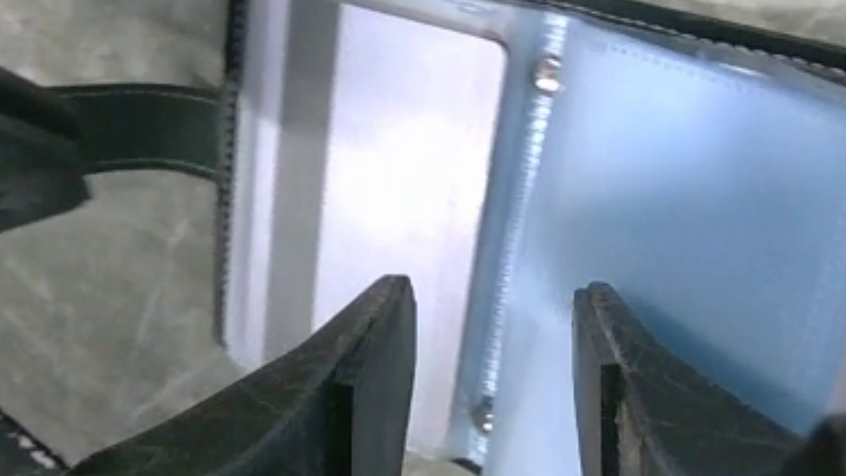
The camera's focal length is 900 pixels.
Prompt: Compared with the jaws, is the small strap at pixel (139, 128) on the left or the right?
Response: Left

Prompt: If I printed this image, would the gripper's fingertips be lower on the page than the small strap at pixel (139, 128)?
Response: Yes

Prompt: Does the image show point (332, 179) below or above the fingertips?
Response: Above

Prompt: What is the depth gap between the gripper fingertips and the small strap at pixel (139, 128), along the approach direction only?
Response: About 4.9 cm

